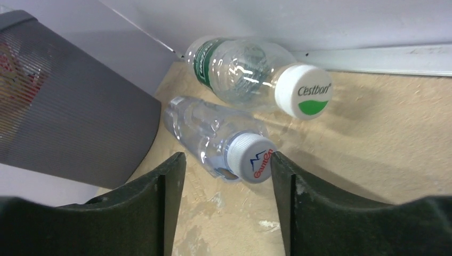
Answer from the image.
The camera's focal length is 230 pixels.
- tool tip to the white bottle seen at (248, 69): 3 inches.
